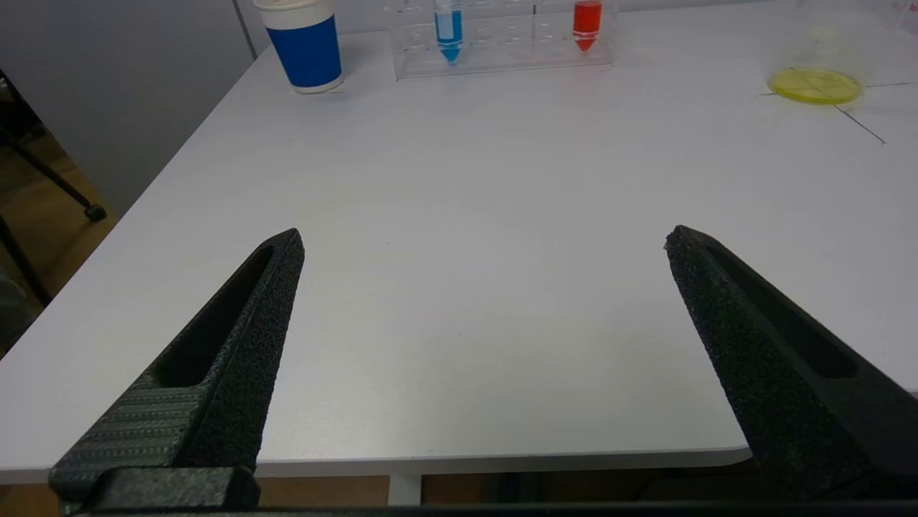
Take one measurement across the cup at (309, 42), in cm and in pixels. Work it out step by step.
Physical size: about 6.5 cm
Edges: (275, 47), (337, 39)
Apparent size = sqrt((337 - 275)^2 + (47 - 39)^2) = 63 px
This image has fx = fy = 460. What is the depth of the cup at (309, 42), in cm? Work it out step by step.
Depth = focal length * physical size / apparent size = 460 * 6.5 / 63 = 47.5 cm
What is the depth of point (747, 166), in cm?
36.2
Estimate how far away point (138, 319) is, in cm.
30.0
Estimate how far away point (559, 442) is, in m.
0.22
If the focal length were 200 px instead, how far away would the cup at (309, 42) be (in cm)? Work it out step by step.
Depth = focal length * physical size / apparent size = 200 * 6.5 / 63 = 20.6 cm
